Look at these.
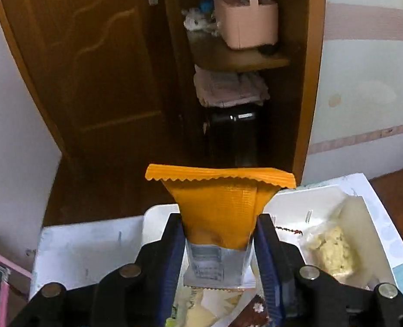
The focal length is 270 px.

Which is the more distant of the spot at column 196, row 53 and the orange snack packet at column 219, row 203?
the spot at column 196, row 53
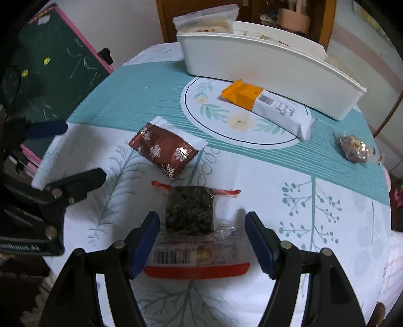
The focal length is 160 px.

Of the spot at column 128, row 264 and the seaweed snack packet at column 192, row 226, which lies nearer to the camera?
the spot at column 128, row 264
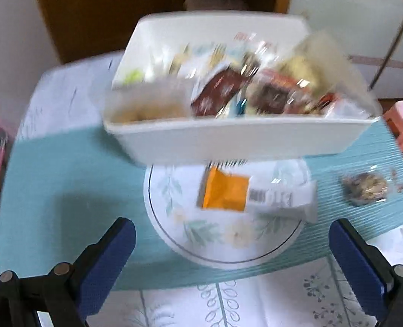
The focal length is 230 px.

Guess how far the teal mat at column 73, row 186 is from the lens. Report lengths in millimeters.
257 millimetres
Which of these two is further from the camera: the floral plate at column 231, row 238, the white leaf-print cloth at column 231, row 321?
the floral plate
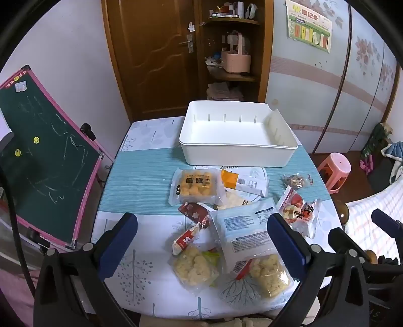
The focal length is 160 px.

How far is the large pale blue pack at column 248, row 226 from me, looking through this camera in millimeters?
258 millimetres
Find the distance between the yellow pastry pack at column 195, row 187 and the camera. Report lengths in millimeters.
324 millimetres
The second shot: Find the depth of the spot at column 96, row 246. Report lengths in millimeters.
116 millimetres
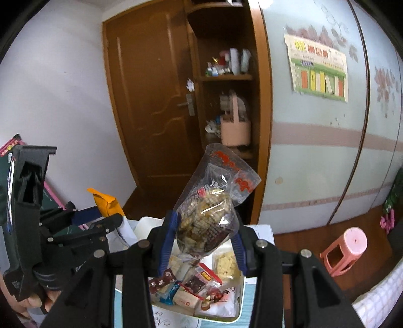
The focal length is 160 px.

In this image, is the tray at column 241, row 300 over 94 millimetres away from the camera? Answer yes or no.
yes
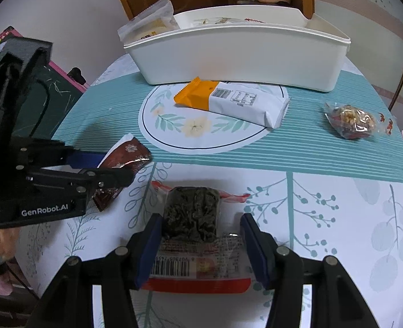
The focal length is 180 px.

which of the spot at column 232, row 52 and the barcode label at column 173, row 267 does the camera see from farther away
the spot at column 232, row 52
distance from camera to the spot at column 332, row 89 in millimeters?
168 millimetres
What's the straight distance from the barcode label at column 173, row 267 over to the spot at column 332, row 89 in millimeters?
264 millimetres
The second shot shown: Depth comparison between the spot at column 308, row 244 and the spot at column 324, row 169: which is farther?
the spot at column 324, row 169
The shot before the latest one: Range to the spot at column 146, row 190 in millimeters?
1743 millimetres
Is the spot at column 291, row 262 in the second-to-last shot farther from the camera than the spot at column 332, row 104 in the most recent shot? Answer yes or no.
no
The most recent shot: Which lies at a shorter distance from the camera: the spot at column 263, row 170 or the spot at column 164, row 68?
the spot at column 263, row 170
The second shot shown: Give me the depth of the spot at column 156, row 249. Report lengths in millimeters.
114 millimetres
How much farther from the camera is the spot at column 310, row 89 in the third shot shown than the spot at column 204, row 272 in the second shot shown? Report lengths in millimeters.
198 millimetres
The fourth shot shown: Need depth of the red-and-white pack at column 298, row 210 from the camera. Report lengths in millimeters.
264 millimetres
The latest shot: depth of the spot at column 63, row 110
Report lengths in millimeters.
495 millimetres
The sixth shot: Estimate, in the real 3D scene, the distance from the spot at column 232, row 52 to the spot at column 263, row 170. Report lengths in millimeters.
142 millimetres
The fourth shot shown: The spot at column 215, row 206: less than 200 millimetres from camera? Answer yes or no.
no
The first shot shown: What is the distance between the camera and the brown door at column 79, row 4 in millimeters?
966 millimetres
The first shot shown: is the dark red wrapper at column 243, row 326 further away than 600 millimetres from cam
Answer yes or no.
no
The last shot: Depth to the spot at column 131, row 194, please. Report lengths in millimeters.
155 millimetres
